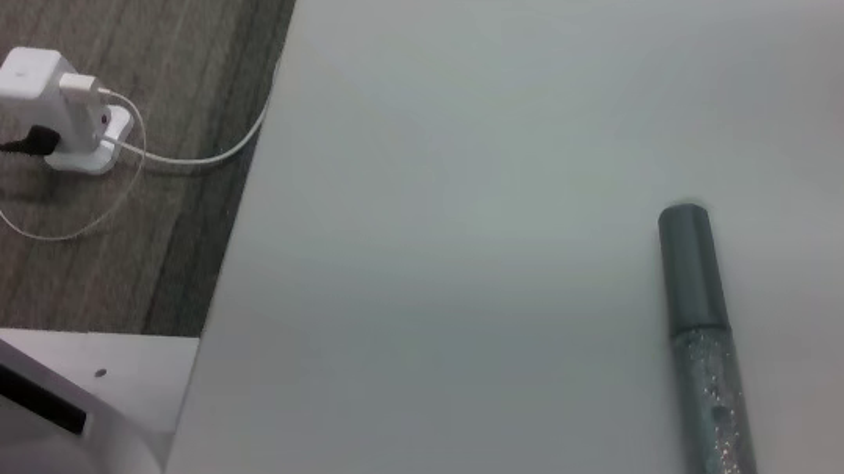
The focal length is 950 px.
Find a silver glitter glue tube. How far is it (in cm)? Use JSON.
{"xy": [714, 429], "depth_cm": 20.1}
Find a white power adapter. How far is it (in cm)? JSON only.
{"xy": [49, 108], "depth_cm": 111.9}
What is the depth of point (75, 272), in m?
1.151
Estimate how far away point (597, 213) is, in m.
0.243
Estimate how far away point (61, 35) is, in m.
1.346
